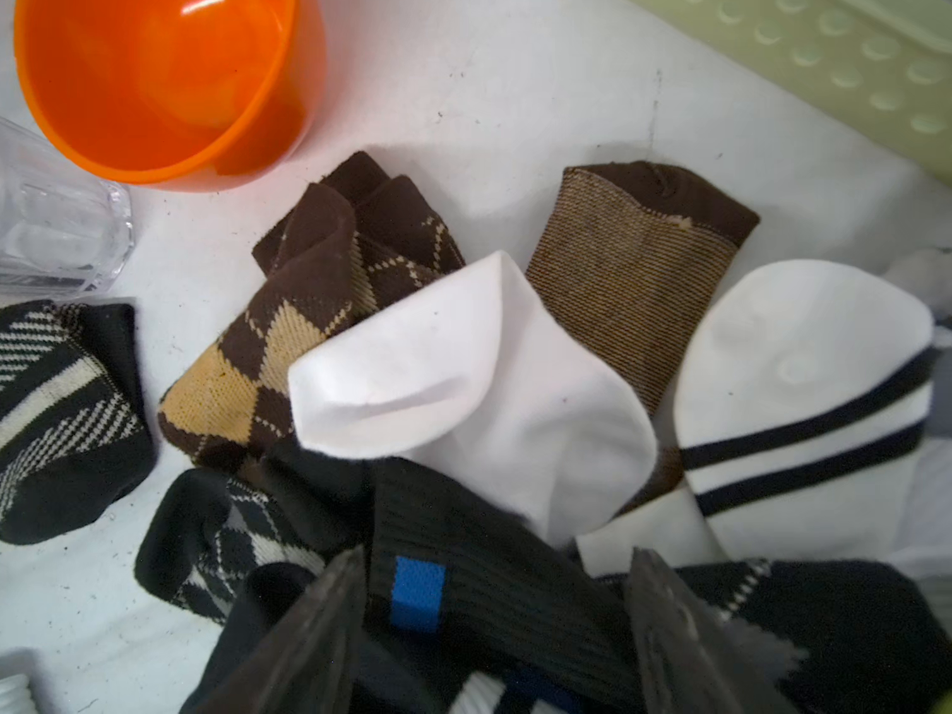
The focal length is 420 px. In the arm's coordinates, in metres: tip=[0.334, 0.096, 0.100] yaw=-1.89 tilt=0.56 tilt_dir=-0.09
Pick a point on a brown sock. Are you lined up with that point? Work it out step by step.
Brown sock: pixel (336, 270)
Where the gripper would land: (508, 538)
Error right in the picture ≈ -0.058 m
Error up in the picture ≈ 0.074 m
Picture right, in the arm's axes = (cos(yaw), sin(yaw)) = (cos(-1.89), sin(-1.89)) = (-0.314, -0.949)
Picture up, in the arm's axes = (-sin(yaw), cos(yaw)) = (0.949, -0.314)
Move = error right × picture right + error up × picture up = -0.058 × (-0.314, -0.949) + 0.074 × (0.949, -0.314) = (0.088, 0.032) m
Goal = tip + move = (0.334, 0.096) + (0.088, 0.032) = (0.422, 0.128) m
Length of the move = √(0.088² + 0.032²) = 0.094 m
Lined up (within 0.02 m)? 0.094 ≥ 0.02, so no
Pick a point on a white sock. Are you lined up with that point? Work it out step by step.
White sock: pixel (458, 384)
Where the gripper would land: (508, 538)
Error right in the picture ≈ -0.016 m
Error up in the picture ≈ 0.039 m
Picture right, in the arm's axes = (cos(yaw), sin(yaw)) = (cos(-1.89), sin(-1.89)) = (-0.314, -0.949)
Picture up, in the arm's axes = (-sin(yaw), cos(yaw)) = (0.949, -0.314)
Move = error right × picture right + error up × picture up = -0.016 × (-0.314, -0.949) + 0.039 × (0.949, -0.314) = (0.042, 0.003) m
Goal = tip + move = (0.334, 0.096) + (0.042, 0.003) = (0.376, 0.099) m
Length of the move = √(0.042² + 0.003²) = 0.042 m
Lined up (within 0.02 m)? 0.042 ≥ 0.02, so no
